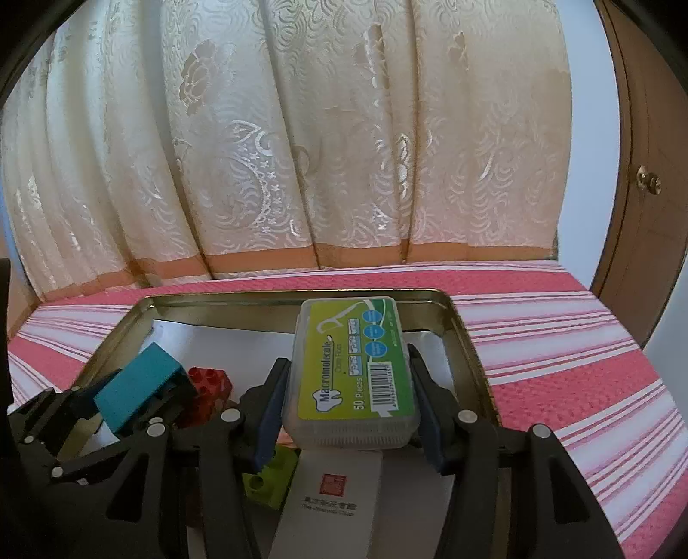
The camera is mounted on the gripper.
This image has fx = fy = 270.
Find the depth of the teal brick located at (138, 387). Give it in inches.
4.4 in

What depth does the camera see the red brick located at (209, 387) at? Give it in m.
0.159 m

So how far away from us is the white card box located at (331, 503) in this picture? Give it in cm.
9.1 cm

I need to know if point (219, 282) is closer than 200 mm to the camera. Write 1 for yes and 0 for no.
0

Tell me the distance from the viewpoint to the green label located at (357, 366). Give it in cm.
10.6 cm

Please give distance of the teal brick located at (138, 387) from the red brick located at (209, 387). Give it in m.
0.055 m

